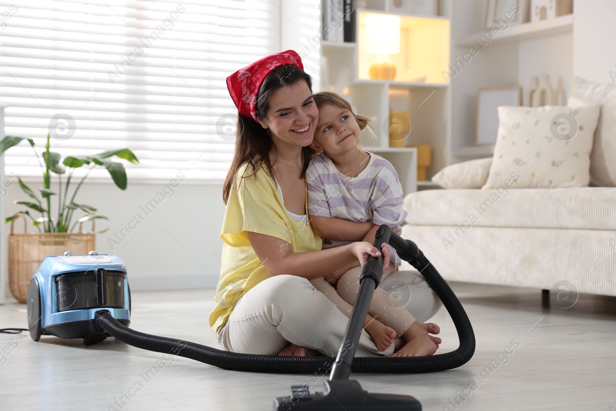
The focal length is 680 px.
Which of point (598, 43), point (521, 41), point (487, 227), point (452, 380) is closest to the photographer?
point (452, 380)

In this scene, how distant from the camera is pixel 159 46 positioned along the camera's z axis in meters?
3.60

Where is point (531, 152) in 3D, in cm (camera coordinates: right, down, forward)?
(91, -22, 277)

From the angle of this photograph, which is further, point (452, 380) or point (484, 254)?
point (484, 254)

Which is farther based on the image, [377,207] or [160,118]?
[160,118]

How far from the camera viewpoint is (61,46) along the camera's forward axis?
3.37 metres

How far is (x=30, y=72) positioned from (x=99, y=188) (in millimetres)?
645

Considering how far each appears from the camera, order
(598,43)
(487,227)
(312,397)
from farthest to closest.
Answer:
(598,43), (487,227), (312,397)

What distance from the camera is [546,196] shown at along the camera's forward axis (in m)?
2.38

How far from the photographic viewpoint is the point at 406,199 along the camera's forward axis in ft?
9.85

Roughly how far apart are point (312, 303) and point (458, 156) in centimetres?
266

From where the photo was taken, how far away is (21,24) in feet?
10.8

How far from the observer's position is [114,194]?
11.2ft

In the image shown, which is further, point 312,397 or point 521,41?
point 521,41

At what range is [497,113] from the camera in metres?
3.75

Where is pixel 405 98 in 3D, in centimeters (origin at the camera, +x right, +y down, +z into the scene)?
(56, -62, 393)

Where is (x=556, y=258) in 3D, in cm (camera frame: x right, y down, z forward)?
(85, 18, 233)

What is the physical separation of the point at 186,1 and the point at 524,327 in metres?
2.50

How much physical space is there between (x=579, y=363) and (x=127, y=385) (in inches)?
38.7

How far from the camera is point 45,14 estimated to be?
3332 millimetres

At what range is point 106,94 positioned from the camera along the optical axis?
3478mm

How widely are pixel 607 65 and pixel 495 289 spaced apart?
3.84 ft

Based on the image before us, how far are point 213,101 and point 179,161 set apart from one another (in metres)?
0.39
